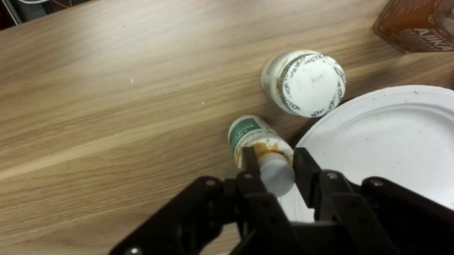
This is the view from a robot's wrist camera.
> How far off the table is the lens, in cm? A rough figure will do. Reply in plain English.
It's 25 cm up.
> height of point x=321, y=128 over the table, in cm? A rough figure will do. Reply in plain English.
Its height is 2 cm.
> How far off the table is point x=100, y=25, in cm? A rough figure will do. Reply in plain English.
It's 0 cm up.
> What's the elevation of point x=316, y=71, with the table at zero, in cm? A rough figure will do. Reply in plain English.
It's 8 cm up.
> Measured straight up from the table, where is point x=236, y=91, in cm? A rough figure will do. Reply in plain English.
It's 0 cm up.
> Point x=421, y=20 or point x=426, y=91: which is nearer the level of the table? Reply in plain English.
Point x=426, y=91 is lower.
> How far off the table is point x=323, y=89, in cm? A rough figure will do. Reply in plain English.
It's 8 cm up.
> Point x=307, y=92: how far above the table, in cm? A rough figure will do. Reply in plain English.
It's 8 cm up.
